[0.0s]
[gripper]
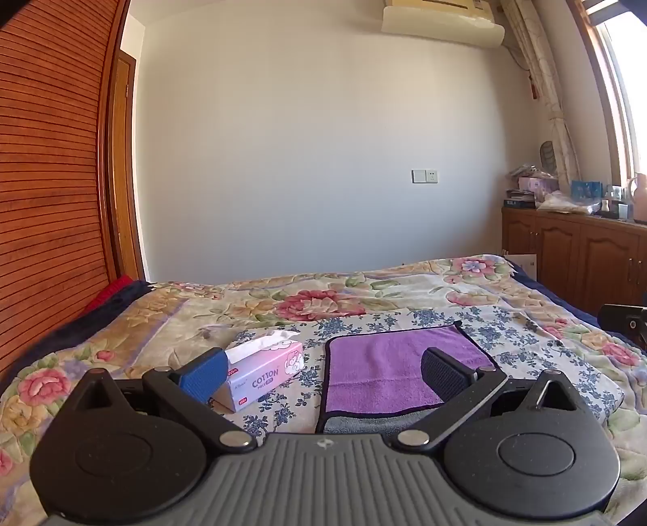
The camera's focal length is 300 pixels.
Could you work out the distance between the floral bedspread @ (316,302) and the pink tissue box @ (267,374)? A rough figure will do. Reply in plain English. I get 20 inches.
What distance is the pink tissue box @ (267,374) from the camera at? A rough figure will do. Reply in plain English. About 17 inches.
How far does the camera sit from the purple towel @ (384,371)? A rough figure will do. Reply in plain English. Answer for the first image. About 19 inches.
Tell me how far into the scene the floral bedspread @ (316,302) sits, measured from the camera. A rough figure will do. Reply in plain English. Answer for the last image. 37 inches, roughly.
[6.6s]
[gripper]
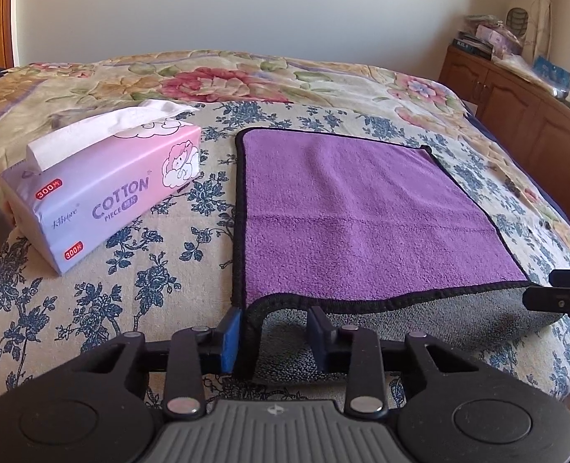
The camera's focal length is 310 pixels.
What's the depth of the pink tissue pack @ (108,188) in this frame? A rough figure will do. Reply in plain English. It's roughly 7 inches from the lens.
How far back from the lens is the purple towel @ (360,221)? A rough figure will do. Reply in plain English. About 10 inches from the camera.
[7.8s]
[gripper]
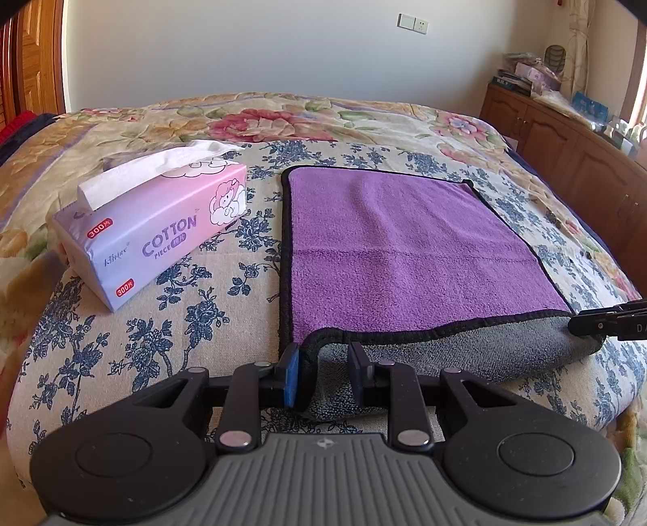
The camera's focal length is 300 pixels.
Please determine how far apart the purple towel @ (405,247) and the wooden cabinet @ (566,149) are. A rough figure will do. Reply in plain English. Roughly 54 inches.
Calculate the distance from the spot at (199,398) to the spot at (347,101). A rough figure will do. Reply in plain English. My estimate is 35 inches.
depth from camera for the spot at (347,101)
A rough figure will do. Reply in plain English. Around 30 inches.
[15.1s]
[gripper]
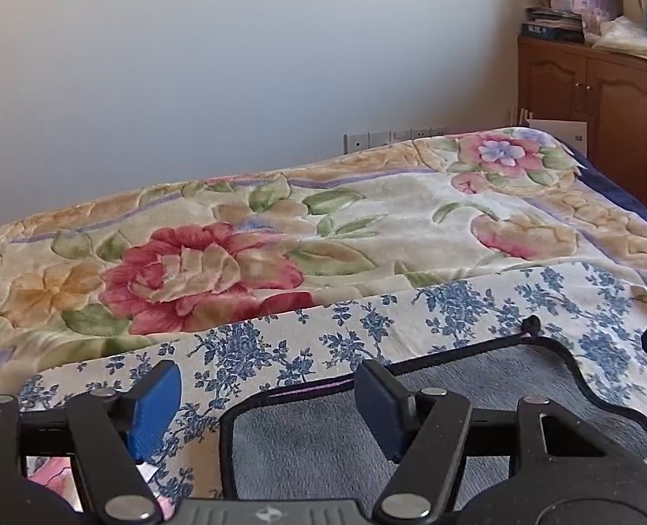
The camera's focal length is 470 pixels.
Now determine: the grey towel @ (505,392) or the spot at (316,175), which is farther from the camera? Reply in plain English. The spot at (316,175) is further away.
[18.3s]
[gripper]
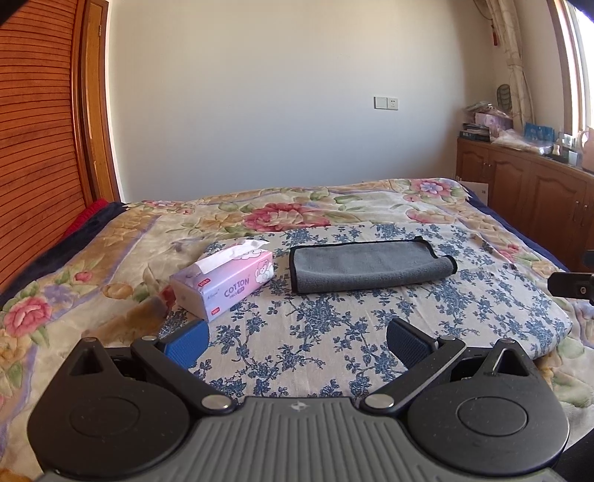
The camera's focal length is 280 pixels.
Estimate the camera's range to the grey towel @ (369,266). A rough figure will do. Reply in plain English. Maybe 20 inches.
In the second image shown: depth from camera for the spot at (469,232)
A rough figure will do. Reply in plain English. It's 11 inches away.
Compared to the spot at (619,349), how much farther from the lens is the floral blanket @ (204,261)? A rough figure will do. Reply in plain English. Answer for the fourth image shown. 9 inches more distance.
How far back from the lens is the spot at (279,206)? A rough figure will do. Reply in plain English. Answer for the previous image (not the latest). Around 29 inches.
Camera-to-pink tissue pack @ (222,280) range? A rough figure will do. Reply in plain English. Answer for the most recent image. It's roughly 15 inches from the lens.
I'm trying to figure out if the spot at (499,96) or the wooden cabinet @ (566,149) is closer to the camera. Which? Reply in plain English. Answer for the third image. The wooden cabinet @ (566,149) is closer.
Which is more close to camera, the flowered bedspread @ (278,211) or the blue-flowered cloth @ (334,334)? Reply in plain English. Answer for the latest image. The closer one is the blue-flowered cloth.
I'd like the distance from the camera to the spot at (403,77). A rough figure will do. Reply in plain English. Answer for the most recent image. Depth: 58 inches.
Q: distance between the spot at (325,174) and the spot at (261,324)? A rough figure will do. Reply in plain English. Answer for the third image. Approximately 10 inches.
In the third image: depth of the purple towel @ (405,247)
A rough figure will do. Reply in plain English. Looks like 10 inches.
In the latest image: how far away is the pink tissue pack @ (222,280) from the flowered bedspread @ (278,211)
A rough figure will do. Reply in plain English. About 22 inches.
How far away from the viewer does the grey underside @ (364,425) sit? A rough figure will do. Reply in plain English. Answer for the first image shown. 13 inches, roughly.
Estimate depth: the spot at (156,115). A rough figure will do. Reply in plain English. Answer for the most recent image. Roughly 59 inches from the viewpoint.
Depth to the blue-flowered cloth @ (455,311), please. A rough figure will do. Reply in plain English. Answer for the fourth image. It's roughly 18 inches from the lens.
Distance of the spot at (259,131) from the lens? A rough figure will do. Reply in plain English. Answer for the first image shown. Close to 66 inches.
